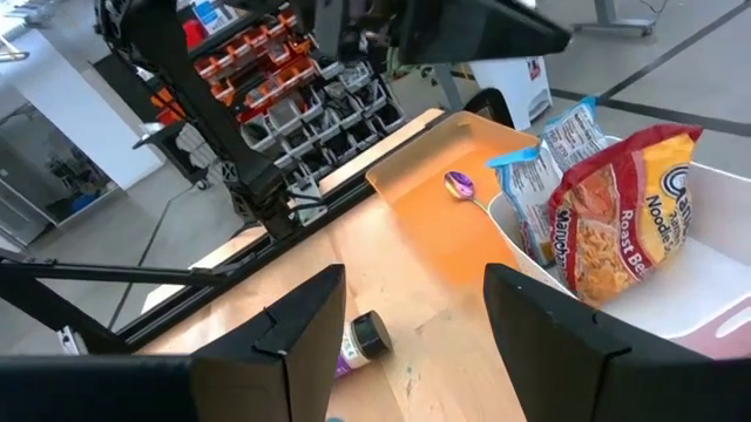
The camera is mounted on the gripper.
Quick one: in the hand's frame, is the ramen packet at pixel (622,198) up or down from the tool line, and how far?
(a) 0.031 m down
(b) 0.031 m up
a
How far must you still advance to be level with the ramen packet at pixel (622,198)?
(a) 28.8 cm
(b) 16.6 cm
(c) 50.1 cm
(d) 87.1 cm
b
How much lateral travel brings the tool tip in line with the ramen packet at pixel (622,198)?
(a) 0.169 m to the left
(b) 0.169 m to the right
b
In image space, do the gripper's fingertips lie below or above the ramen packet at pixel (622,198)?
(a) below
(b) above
a
